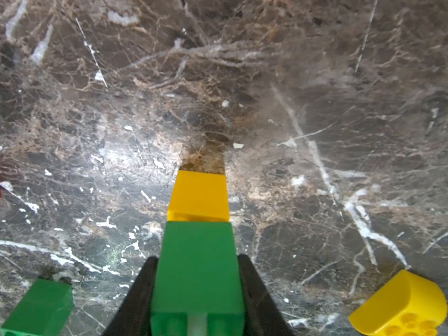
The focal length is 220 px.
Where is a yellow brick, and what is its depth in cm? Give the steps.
Position in the image: (199, 194)
Edges: (171, 195), (227, 196)
Size in pixels = √((227 − 171)² + (196 − 195)²) = 56 px
Physical size ≈ 3.1 cm
Depth = focal length × physical size ÷ size in pixels = 220 × 3.1 ÷ 56 = 12.2 cm
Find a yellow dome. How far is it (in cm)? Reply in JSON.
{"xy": [401, 303], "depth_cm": 15.7}
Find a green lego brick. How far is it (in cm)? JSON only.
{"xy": [197, 263], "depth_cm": 8.3}
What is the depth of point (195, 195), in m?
0.119
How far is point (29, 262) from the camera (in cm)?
18.8
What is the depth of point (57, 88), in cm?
12.8
